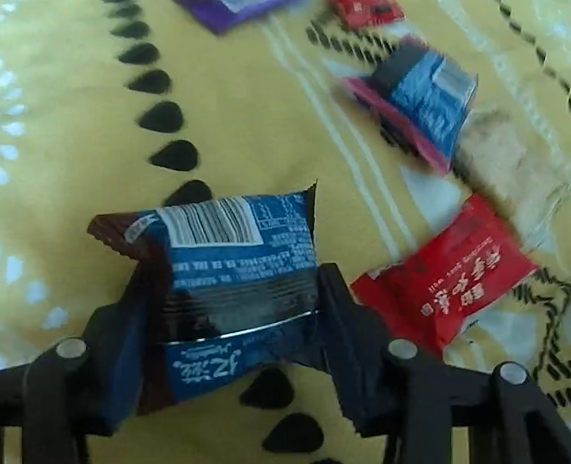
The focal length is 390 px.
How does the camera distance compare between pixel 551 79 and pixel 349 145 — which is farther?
pixel 551 79

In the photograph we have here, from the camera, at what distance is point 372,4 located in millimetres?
211

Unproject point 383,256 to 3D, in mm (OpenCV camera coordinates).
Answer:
(39, 10, 151)

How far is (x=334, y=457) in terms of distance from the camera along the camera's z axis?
111 millimetres

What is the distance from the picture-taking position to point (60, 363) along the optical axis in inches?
2.73

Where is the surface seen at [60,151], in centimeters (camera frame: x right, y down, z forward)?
(-8.3, -2.8, 12.3)

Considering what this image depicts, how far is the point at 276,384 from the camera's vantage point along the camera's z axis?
0.392 ft

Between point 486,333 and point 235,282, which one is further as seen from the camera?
point 486,333

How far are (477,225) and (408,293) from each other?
0.045 meters

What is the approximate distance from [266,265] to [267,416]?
49 mm

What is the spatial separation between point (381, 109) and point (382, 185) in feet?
0.116

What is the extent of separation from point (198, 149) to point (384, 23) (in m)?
0.154

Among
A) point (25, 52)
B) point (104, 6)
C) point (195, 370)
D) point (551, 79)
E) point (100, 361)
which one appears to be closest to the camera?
point (100, 361)

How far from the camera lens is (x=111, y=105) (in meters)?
0.138

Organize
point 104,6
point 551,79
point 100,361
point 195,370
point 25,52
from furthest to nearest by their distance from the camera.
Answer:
point 551,79 → point 104,6 → point 25,52 → point 195,370 → point 100,361

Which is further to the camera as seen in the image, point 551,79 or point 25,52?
point 551,79

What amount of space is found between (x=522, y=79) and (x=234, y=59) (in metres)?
0.226

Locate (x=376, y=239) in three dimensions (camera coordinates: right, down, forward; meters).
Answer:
(0.036, 0.003, 0.153)

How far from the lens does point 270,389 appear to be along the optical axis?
118mm

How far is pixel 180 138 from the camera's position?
0.142 meters

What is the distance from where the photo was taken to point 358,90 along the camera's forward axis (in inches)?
6.60

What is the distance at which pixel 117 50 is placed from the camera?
0.487 ft

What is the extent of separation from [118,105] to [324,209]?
9.2 cm
